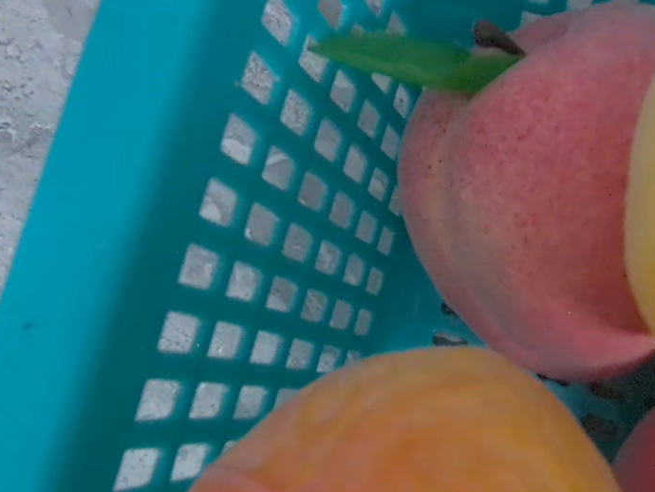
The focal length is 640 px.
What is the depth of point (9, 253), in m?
0.204
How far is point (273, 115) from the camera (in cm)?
11.4
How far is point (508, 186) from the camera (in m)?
0.117
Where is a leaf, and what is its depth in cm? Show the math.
Position in the image: (431, 64)
Endpoints: (315, 44), (496, 76)
Span in the image = √((496 − 315)² + (76 − 44)²) = 184 px
Actual span ≈ 3.6 cm
Distance from the camera = focal length × actual span ÷ span in the image = 640 × 3.6 ÷ 184 = 12.5 cm
